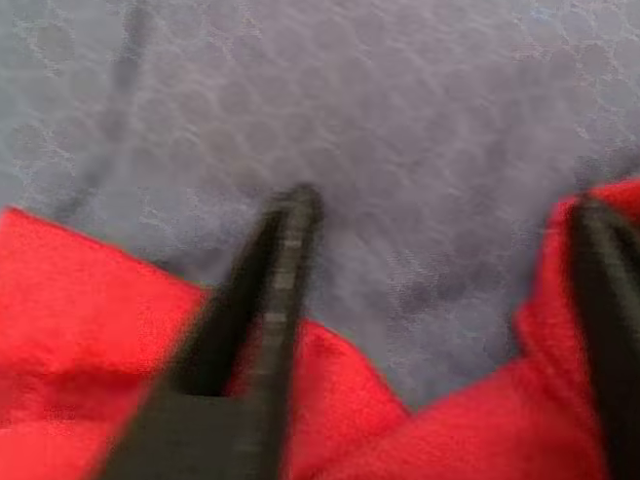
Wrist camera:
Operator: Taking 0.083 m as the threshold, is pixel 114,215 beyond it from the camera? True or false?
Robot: True.
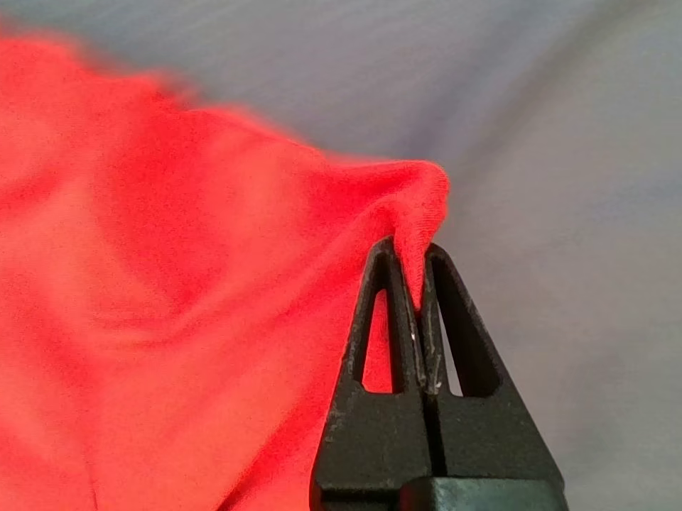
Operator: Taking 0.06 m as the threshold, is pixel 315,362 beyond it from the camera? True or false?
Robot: True.
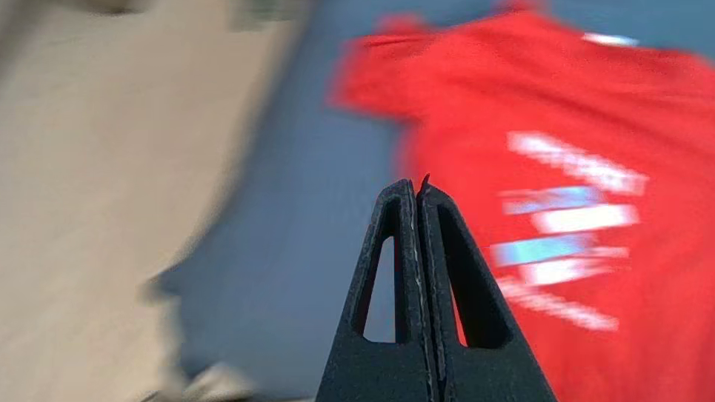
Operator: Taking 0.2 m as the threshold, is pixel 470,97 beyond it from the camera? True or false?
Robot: True.
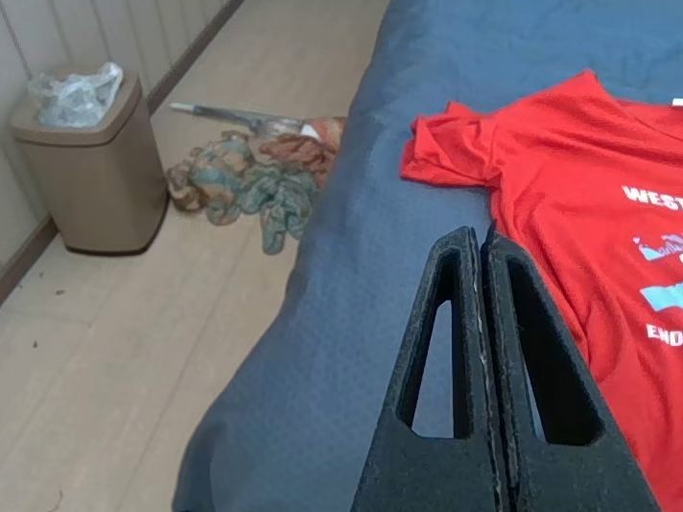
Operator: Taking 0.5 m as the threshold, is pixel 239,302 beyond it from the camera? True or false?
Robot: True.
